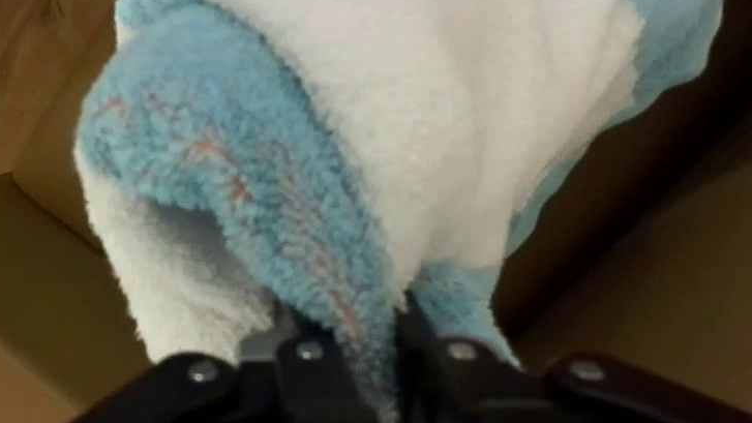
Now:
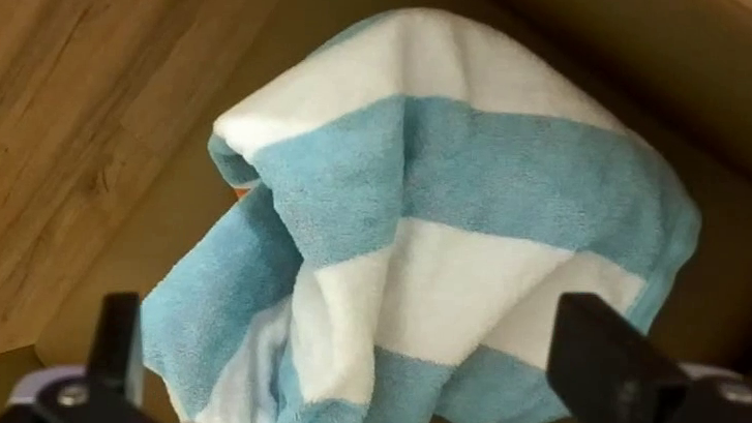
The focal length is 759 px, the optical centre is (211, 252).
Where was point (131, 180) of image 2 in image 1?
[88, 4]
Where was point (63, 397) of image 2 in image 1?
on the gripper
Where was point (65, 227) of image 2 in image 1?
[23, 58]
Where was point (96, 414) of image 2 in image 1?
on the gripper
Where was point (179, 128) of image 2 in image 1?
out of view
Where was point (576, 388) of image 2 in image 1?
on the gripper
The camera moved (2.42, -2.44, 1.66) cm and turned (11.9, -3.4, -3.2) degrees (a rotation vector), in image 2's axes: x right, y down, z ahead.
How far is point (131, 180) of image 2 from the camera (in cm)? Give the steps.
In image 1: (88, 4)
Lens distortion: small
Corrected for the turn = (88, 4) rotated by (-11.9, 3.4, 3.2) degrees = (147, 166)
Parallax in x = 147 - 131 = 16 px
Pixels from centre = 147 - 211 = -64 px
Depth = (focal length × move right - pixels from centre × move ahead) / parallax = (759 × 2.42 - (-64) × 1.66) / 16 = (1836.78 - (-106.24)) / 16 = 1943.02 / 16 = 121.4 cm
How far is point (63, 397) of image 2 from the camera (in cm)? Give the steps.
In image 1: it moves with the camera, so can't triangulate
Depth by eye ≈ 11.4 cm
